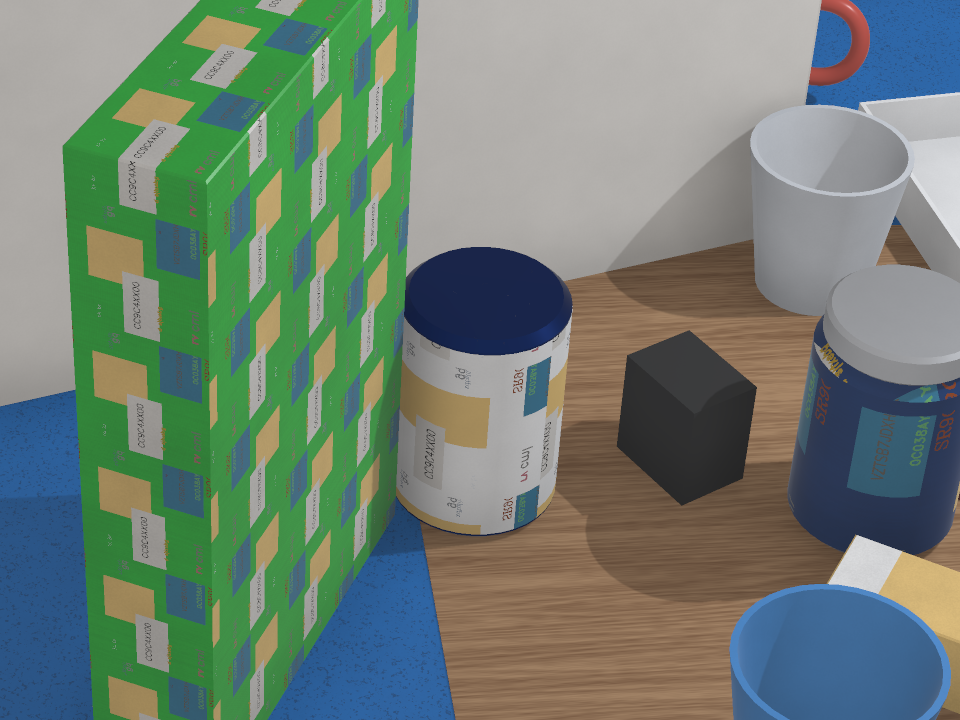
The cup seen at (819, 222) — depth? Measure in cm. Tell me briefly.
123.5 centimeters, roughly.
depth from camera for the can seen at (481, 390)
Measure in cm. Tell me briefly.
The camera is 108.3 centimeters from the can seen at (481, 390).
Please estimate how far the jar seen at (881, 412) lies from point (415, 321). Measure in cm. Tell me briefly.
Best guess: 19.9 centimeters.
